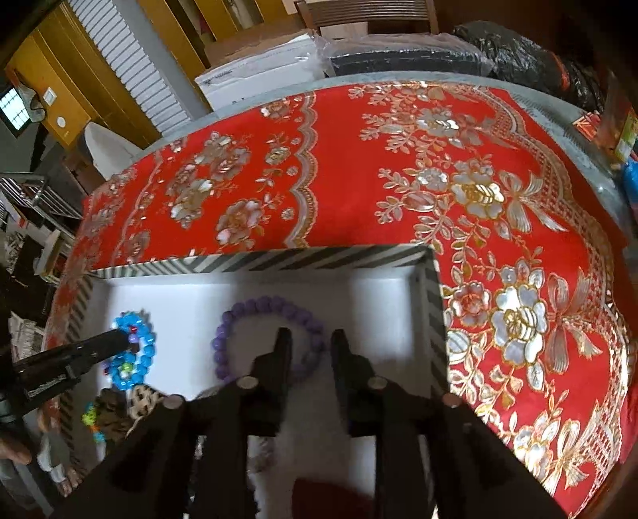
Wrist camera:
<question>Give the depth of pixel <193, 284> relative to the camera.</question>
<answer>It's about 0.175 metres away.</answer>
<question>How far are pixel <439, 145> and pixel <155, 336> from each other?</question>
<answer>I'd say 0.295 metres.</answer>
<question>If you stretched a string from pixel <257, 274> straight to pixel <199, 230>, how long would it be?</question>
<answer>Just about 0.101 metres.</answer>
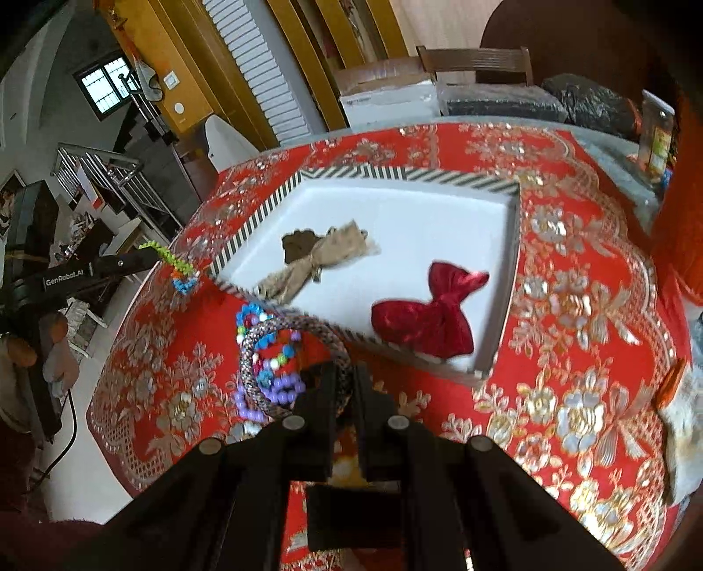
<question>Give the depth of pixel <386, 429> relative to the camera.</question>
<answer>It's about 0.075 metres away.</answer>
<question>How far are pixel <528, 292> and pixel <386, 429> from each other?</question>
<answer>I'd say 0.201 metres.</answer>
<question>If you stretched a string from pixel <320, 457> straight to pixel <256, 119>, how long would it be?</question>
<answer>Just about 1.343 metres.</answer>
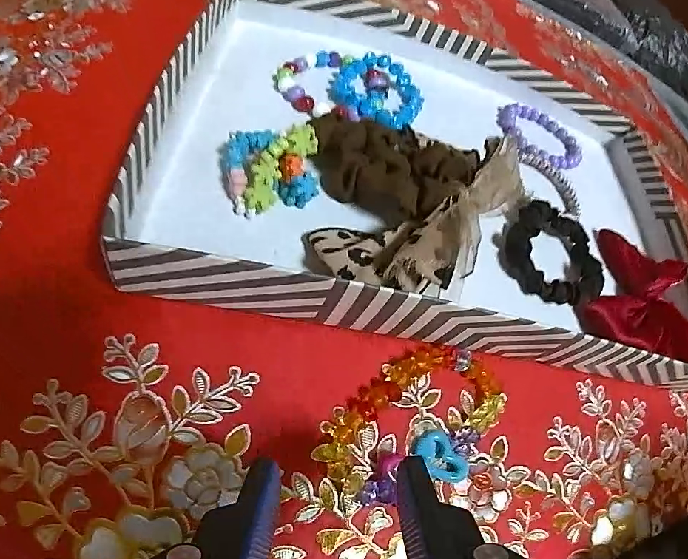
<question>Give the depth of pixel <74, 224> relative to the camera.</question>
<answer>It's about 0.169 metres away.</answer>
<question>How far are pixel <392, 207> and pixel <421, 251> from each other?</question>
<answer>I'd say 0.040 metres.</answer>
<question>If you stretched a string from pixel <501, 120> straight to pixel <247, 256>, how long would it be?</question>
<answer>Just about 0.210 metres.</answer>
